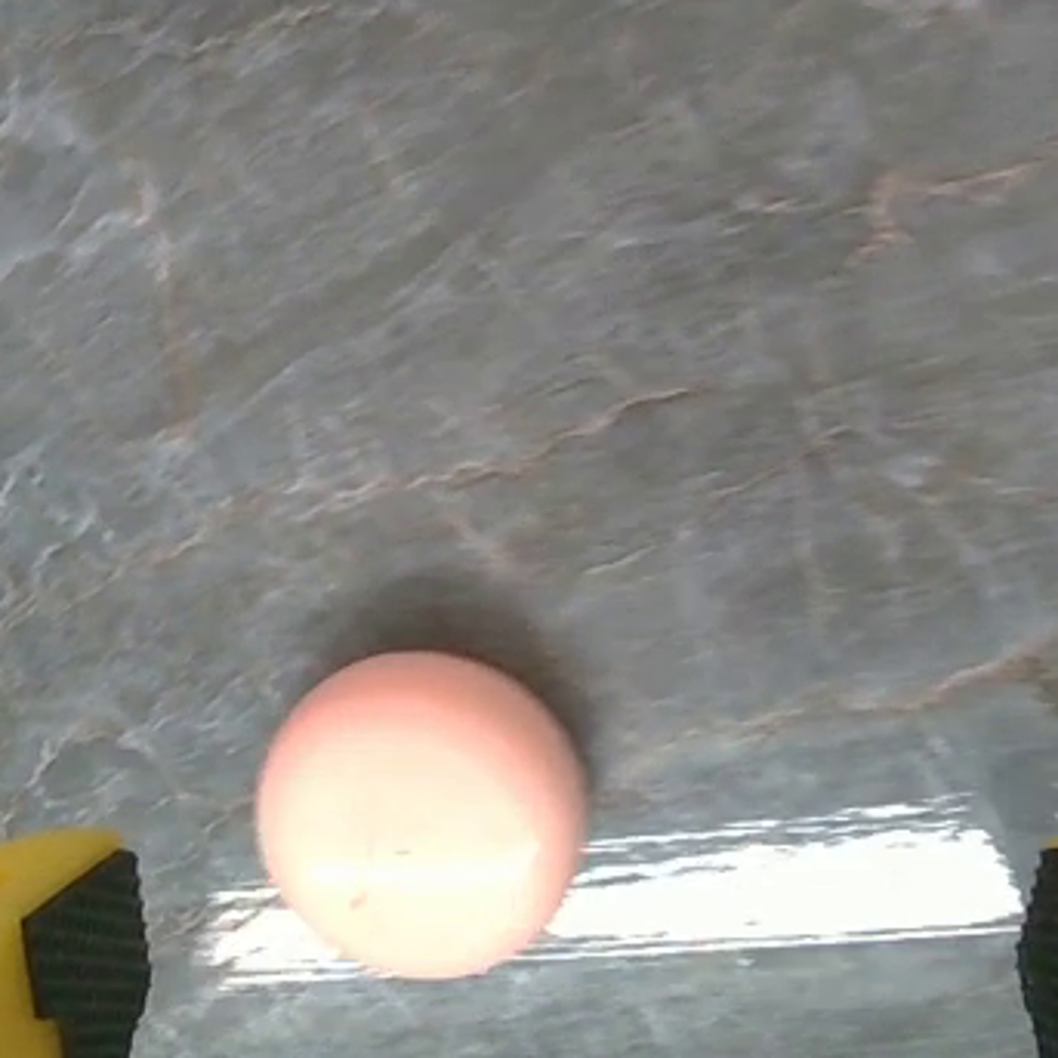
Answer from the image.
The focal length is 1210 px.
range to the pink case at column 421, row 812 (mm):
171
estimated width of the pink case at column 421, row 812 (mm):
48
